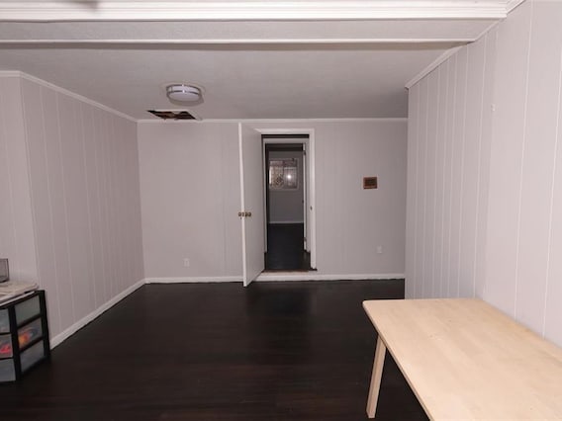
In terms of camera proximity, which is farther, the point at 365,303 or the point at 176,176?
the point at 176,176

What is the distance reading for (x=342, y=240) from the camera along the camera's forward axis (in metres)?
3.99

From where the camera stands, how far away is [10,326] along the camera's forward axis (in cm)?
208

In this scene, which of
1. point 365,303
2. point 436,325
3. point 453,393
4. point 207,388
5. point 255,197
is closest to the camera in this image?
point 453,393

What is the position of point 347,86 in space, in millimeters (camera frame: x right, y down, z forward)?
(555, -1028, 2483)

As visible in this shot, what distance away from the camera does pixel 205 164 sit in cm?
395

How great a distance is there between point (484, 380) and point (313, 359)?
1.51m

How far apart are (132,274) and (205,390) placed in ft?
7.47

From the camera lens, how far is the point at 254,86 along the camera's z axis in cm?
249

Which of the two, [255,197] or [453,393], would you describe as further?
[255,197]

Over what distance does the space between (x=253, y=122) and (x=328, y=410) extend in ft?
10.5

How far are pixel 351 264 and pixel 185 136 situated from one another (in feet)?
8.95

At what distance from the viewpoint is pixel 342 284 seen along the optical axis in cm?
386

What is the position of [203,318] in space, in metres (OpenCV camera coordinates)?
(-0.76, 1.06, 3.00)

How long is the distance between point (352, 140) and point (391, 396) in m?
2.88

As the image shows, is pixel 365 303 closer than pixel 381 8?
No

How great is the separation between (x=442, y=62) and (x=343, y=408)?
7.34 feet

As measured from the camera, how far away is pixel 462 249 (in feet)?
5.61

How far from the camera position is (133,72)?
2175 millimetres

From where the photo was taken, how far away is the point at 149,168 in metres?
3.95

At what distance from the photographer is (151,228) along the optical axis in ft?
13.2

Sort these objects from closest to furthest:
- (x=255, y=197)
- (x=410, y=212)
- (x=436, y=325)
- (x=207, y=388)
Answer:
(x=436, y=325) < (x=207, y=388) < (x=410, y=212) < (x=255, y=197)

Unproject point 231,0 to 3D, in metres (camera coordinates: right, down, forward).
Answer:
(-0.21, -0.90, 1.30)
